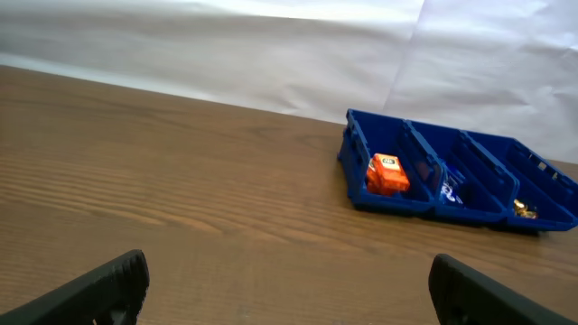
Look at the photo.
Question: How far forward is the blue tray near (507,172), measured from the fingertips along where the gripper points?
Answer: Approximately 279 mm

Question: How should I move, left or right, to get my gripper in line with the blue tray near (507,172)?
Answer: Right

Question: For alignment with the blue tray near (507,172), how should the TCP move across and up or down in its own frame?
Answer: Right by 274 mm and down by 105 mm

